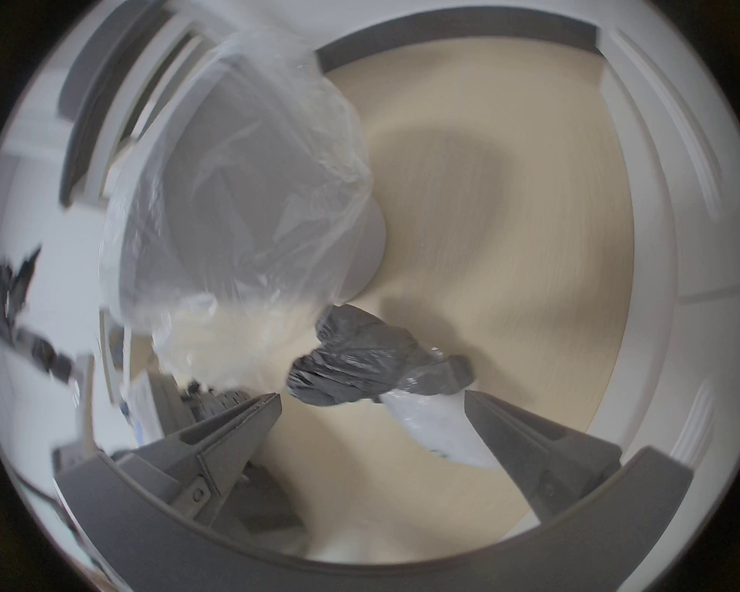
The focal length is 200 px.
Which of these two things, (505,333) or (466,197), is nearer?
(505,333)

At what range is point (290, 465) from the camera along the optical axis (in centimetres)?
30.8

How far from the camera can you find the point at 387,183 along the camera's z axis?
0.27 meters

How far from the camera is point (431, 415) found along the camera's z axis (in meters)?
0.14

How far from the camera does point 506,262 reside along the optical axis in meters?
0.19

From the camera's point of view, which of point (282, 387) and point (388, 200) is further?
point (282, 387)

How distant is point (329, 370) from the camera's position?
160mm

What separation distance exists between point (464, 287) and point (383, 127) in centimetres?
30.5

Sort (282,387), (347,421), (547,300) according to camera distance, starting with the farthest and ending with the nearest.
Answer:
(282,387)
(347,421)
(547,300)

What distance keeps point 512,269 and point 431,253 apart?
9.3cm

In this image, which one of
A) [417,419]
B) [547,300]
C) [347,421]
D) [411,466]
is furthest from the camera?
[347,421]

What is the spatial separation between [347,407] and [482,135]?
16.66 inches

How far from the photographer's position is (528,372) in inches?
6.50

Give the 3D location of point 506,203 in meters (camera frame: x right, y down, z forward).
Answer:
(0.156, -0.107, 0.191)

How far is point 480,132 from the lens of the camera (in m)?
0.21

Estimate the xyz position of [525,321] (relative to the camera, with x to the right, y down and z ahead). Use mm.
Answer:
(158, 26, 174)

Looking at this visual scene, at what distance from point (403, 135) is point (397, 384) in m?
0.35

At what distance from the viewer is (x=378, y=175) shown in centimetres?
28.0

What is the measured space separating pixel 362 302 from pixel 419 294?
79 mm

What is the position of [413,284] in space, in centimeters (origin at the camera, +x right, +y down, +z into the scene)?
(5.2, -1.4, 23.9)

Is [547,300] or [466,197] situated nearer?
[547,300]

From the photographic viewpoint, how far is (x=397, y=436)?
0.22 meters

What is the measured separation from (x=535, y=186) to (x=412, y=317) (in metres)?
0.22
